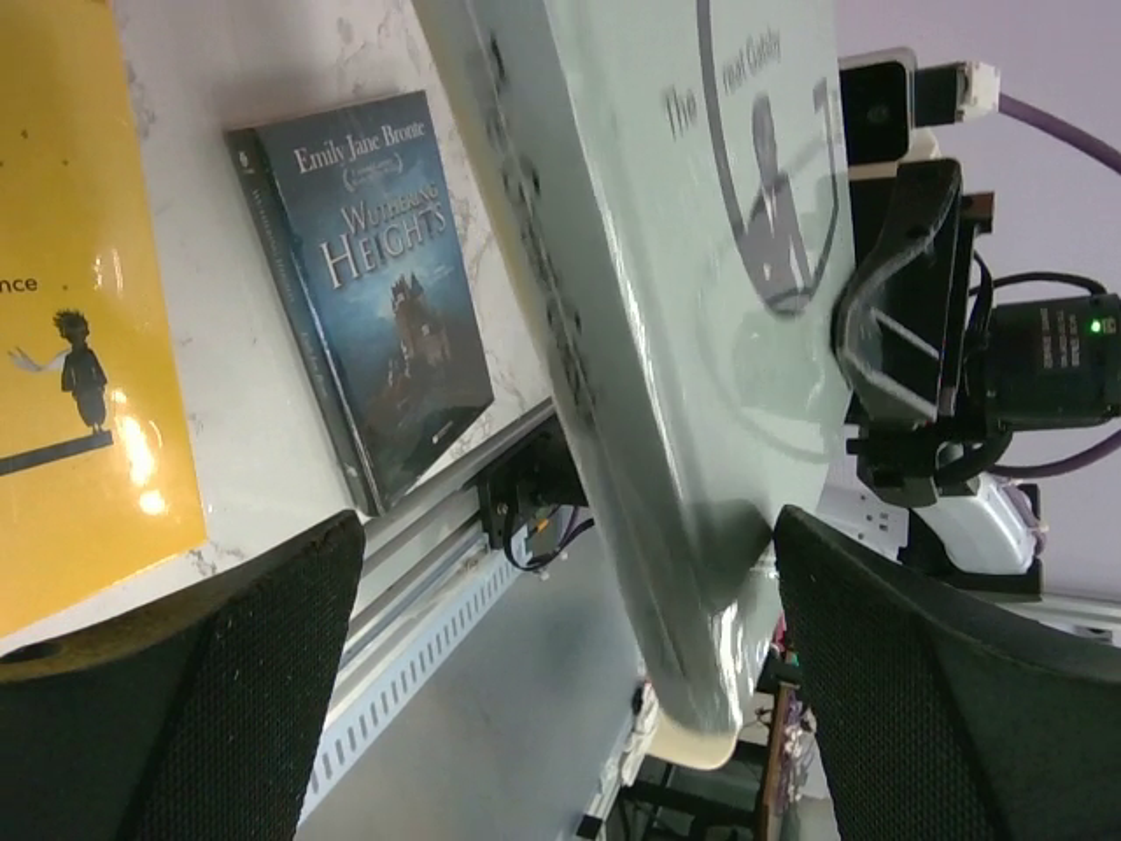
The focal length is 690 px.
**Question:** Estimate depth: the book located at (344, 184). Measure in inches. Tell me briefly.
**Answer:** The distance between the lens and the book located at (344, 184) is 14.0 in.

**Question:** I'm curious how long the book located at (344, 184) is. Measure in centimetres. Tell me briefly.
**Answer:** In real life, the book located at (344, 184) is about 21.5 cm long.

